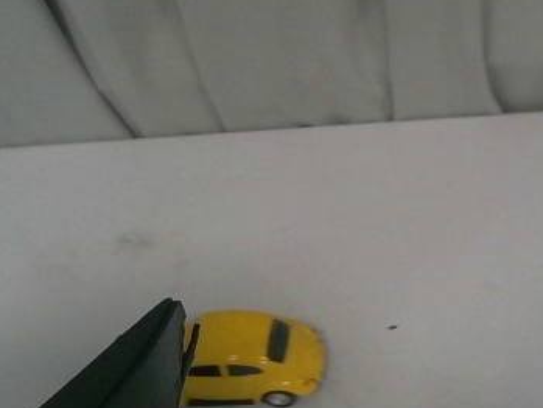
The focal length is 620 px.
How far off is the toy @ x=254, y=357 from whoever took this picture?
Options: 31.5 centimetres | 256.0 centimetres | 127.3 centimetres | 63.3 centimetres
31.5 centimetres
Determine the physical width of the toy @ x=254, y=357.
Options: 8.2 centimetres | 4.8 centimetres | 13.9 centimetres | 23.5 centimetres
4.8 centimetres
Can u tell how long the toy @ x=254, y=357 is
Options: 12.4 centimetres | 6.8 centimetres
6.8 centimetres
